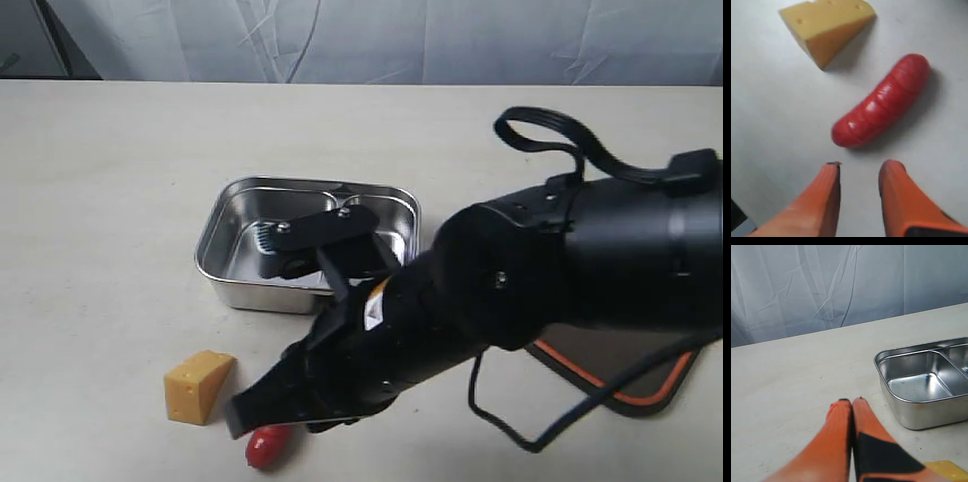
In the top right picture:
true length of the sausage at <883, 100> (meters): 0.091
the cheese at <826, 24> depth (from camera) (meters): 0.199
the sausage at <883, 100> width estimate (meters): 0.028
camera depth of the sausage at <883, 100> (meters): 0.186
